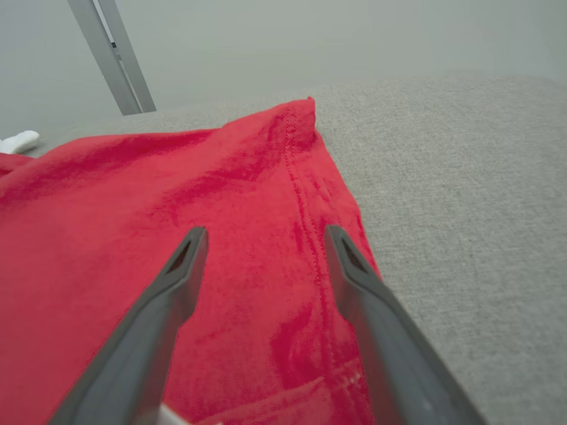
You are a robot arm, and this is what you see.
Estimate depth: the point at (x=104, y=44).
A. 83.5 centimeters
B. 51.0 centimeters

B.

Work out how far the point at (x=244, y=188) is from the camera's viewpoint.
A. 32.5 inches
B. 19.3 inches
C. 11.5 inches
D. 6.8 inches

D.

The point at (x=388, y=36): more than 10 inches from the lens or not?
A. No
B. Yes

B.

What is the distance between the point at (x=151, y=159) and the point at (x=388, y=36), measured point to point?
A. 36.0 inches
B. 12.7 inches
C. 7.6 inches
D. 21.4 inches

D.

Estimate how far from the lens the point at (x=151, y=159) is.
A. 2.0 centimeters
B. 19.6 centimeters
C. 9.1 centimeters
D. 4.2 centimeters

B.

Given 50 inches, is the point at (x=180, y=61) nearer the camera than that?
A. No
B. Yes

B.

